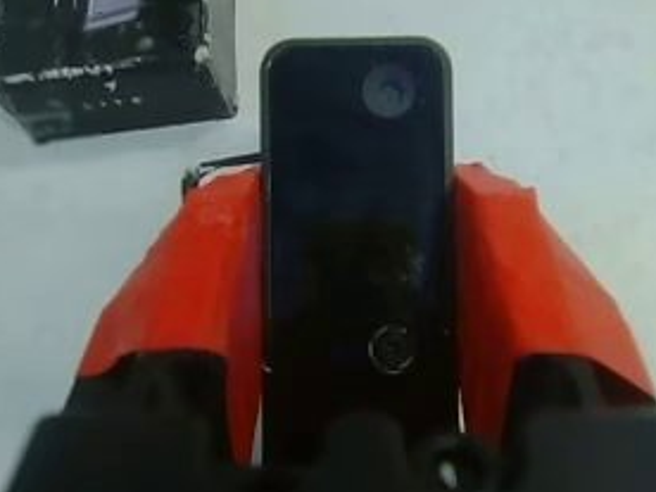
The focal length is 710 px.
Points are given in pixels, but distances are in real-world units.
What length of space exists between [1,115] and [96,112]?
0.115 ft

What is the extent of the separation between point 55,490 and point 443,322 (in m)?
0.065

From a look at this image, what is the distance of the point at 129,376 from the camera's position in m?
0.073

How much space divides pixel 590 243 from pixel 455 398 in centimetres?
6.6

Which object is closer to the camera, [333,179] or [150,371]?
[150,371]

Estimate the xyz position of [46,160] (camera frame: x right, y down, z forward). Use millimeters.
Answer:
(-73, -22, 186)

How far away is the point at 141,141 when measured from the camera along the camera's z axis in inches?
7.24

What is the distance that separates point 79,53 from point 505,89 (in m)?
0.101

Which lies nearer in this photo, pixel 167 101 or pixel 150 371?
pixel 150 371

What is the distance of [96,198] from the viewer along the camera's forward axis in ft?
0.587

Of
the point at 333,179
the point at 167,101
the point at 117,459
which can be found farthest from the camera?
the point at 167,101

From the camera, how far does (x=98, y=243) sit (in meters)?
0.174

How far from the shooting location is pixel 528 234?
9.3cm

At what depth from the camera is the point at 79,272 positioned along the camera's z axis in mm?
171

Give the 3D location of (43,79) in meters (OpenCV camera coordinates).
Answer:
(-0.065, -0.038, 0.166)

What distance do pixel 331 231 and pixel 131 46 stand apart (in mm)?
83

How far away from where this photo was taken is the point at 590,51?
174 mm

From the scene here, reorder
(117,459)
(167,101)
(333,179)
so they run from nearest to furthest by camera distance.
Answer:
(117,459) → (333,179) → (167,101)

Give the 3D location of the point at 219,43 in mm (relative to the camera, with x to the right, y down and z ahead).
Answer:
(-26, -49, 174)

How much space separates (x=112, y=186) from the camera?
18.0 cm

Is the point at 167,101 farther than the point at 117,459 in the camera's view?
Yes

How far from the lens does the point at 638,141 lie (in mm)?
163

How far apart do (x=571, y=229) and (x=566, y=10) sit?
6.2 centimetres
